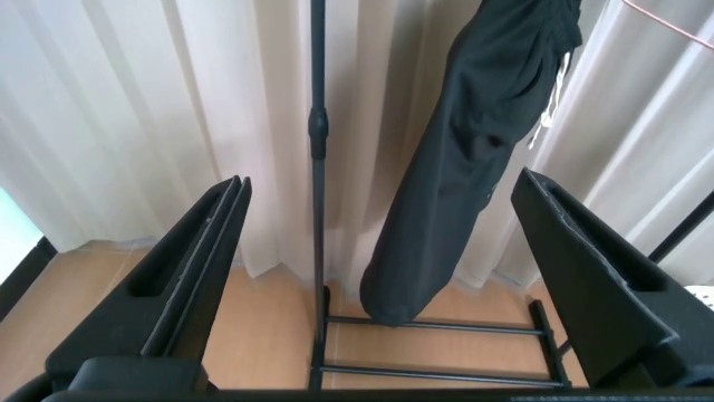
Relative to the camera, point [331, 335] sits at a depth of 120 cm.
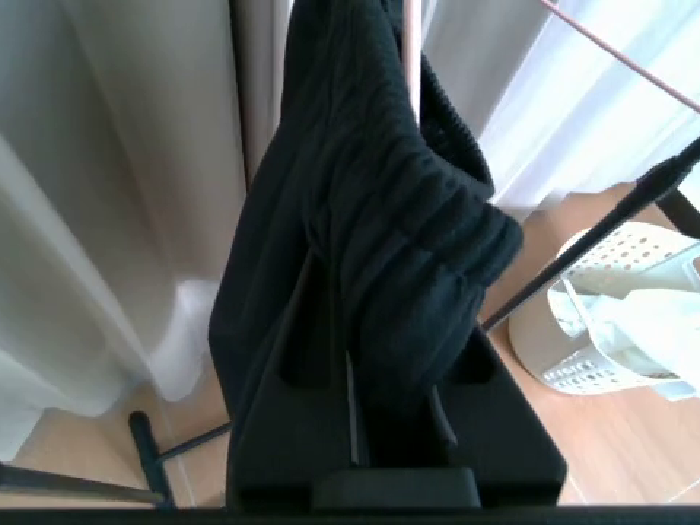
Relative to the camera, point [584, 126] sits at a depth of 103 cm.
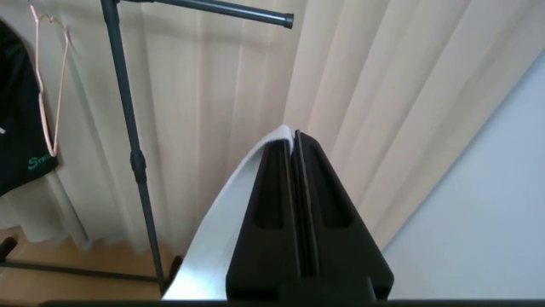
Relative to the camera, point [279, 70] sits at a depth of 77 cm.
